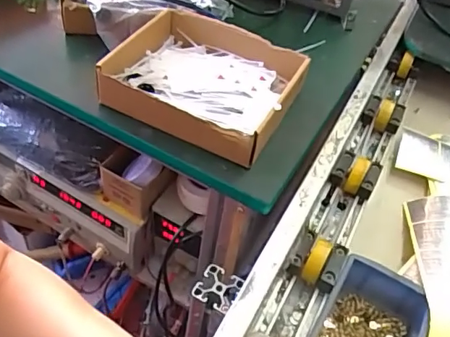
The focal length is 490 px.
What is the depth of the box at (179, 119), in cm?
62.1
